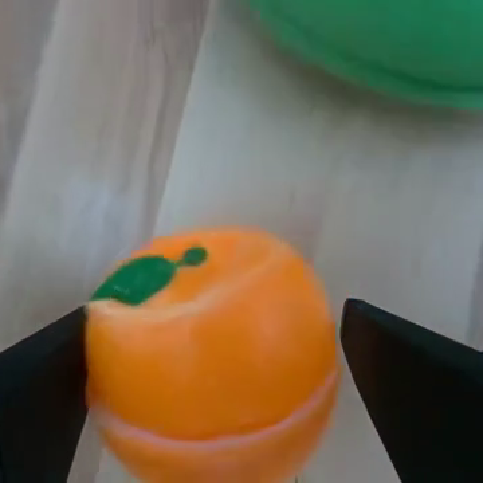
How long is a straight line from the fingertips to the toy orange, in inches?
Approximately 1.1 in.
